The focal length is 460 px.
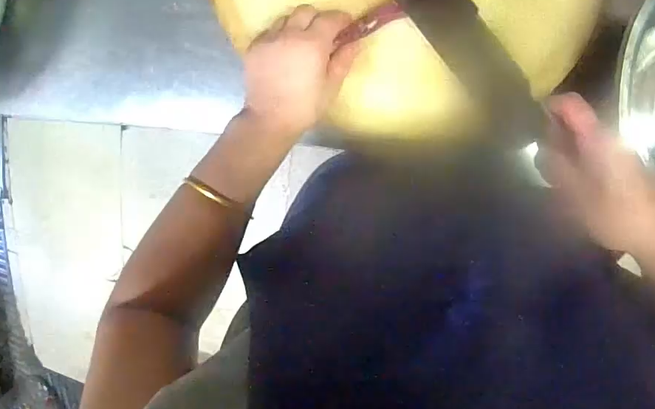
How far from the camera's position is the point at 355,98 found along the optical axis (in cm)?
42.9

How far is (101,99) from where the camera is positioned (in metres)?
0.549

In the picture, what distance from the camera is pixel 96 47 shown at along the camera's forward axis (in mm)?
544

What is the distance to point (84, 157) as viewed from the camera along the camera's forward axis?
1.411 m

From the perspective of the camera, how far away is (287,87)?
373 millimetres

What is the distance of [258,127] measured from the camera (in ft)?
1.234

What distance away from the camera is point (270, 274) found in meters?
0.307

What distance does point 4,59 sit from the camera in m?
0.585
